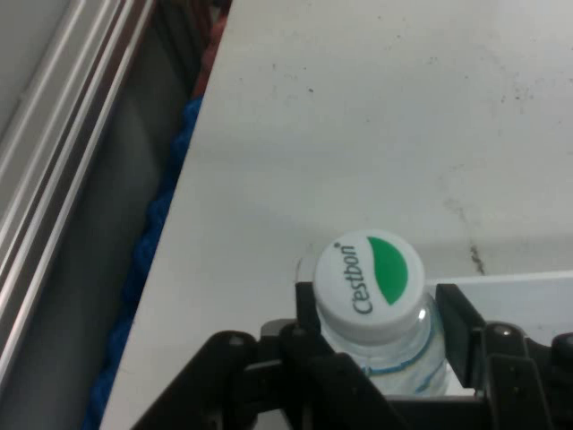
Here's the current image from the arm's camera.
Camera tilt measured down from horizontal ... 59°
